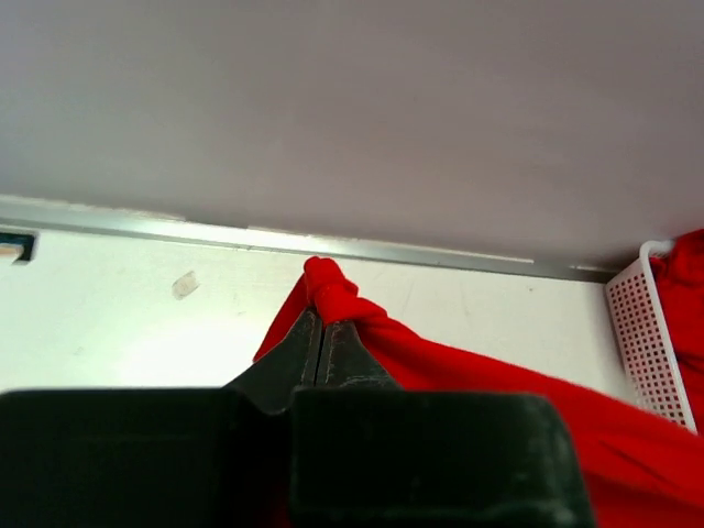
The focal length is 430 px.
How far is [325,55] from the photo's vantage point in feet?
1.01

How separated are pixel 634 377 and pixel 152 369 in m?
0.69

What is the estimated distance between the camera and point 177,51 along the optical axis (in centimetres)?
29.7

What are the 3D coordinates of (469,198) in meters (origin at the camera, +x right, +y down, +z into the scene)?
(0.150, -0.083, 0.515)

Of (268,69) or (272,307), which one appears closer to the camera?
(268,69)

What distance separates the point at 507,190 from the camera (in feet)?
1.65

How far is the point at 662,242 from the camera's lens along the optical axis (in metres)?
0.66

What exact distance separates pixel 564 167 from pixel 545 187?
0.04 m

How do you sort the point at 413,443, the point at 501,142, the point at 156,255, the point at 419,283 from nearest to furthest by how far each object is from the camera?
1. the point at 413,443
2. the point at 501,142
3. the point at 156,255
4. the point at 419,283

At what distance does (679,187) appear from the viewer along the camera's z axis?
0.51 meters

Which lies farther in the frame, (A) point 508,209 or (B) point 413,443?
(A) point 508,209

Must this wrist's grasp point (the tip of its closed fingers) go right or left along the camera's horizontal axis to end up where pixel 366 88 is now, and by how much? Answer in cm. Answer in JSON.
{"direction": "right", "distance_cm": 2.4}

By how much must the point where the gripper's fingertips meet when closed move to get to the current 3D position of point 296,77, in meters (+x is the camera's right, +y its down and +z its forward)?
(-0.030, -0.161, 0.176)

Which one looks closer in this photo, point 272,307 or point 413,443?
point 413,443

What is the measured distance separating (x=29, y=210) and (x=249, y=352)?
0.28 metres

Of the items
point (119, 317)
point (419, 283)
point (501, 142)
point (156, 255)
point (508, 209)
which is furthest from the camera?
point (419, 283)

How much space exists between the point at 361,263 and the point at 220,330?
204mm

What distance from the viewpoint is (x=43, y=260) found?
45.2cm

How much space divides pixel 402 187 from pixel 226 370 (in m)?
0.28

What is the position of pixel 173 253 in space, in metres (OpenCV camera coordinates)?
(-0.199, -0.017, 0.502)

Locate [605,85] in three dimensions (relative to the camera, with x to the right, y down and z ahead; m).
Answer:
(0.212, -0.148, 0.346)

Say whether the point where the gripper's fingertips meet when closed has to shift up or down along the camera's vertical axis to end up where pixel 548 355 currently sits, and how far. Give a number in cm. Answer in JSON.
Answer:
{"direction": "down", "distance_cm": 11.4}

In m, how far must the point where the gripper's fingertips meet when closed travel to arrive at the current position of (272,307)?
0.38

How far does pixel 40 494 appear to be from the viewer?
3.0cm

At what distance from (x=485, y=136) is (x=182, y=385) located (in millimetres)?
397

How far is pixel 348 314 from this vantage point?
0.14 metres

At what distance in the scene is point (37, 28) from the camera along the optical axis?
0.28 m
